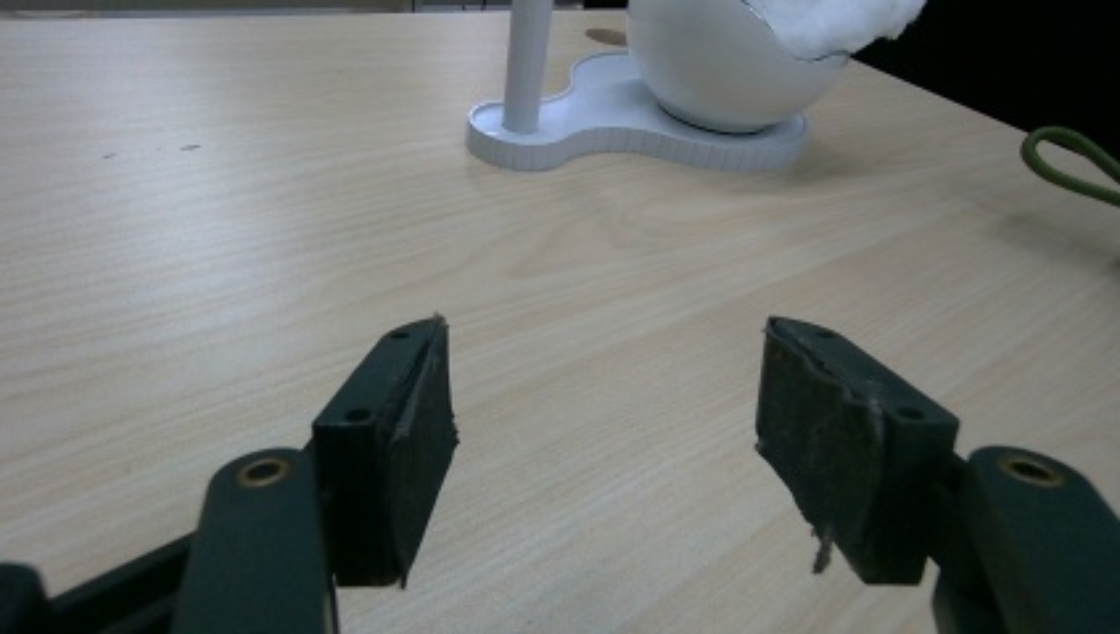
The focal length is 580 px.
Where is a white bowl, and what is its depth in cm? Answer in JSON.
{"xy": [725, 77], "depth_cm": 31.2}
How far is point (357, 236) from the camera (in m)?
0.24
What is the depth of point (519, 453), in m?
0.18
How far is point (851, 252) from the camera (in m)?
0.30
